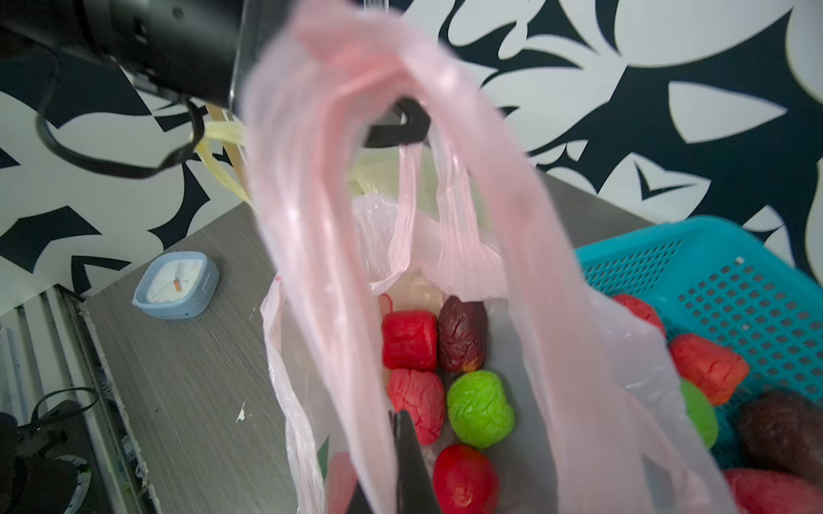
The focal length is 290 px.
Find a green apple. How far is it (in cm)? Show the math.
Location: (480, 409)
Edge pixels: (449, 422), (506, 397)
Span in pixels = √((506 − 449)² + (422 − 397)²) = 62 px
Physical span ≈ 5.4 cm
Depth = focal length × physical span ÷ span in pixels = 290 × 5.4 ÷ 62 = 25.3 cm
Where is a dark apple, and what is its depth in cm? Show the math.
Location: (460, 333)
Edge pixels: (437, 334), (488, 334)
Span in pixels = 488 − 437 = 51 px
Physical span ≈ 4.8 cm
Depth = focal length × physical span ÷ span in pixels = 290 × 4.8 ÷ 51 = 27.3 cm
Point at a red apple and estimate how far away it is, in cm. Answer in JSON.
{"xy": [466, 478], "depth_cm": 22.4}
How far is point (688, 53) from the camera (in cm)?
36.3
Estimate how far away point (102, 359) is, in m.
0.394
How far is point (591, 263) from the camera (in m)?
0.294
